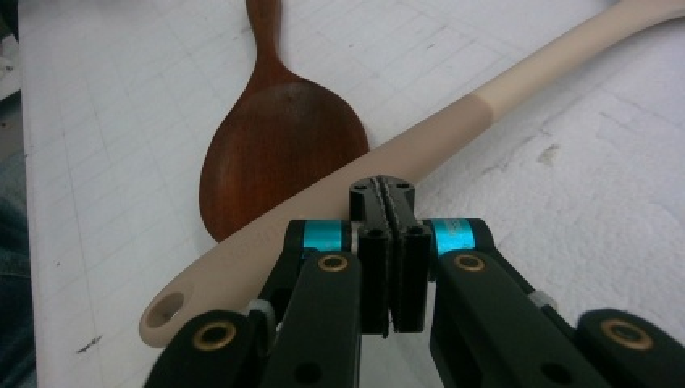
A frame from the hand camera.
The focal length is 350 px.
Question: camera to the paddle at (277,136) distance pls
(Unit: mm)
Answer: 153 mm, roughly.

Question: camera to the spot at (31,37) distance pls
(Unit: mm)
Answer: 326 mm, roughly.

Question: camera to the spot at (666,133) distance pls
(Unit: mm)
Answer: 123 mm, roughly.

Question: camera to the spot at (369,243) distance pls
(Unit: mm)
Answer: 72 mm, roughly.

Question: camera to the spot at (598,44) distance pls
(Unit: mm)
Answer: 132 mm, roughly.

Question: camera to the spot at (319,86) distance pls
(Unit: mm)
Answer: 161 mm, roughly.

